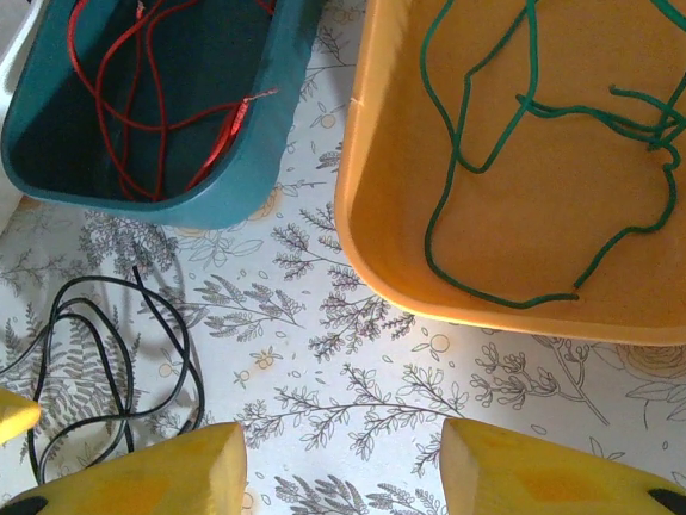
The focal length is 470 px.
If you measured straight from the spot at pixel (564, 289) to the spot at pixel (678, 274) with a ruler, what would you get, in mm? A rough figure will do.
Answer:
47
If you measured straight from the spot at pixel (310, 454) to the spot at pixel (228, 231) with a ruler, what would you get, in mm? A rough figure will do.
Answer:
138
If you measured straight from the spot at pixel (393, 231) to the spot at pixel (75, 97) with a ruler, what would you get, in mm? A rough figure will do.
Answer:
228
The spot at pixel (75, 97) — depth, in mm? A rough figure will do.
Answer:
301
